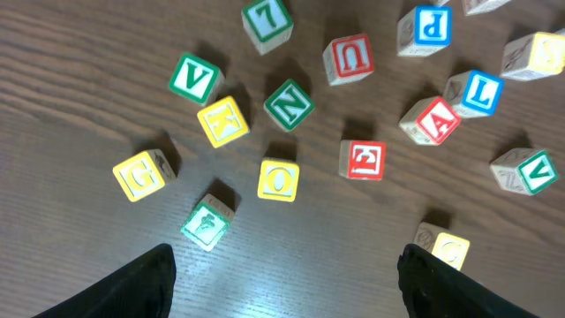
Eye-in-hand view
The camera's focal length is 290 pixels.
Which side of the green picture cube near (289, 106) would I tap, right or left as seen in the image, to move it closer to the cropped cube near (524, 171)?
Left.
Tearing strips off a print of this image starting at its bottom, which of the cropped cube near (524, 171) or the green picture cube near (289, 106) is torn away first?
The cropped cube.
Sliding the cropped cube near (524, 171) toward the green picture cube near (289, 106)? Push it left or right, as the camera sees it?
Left.
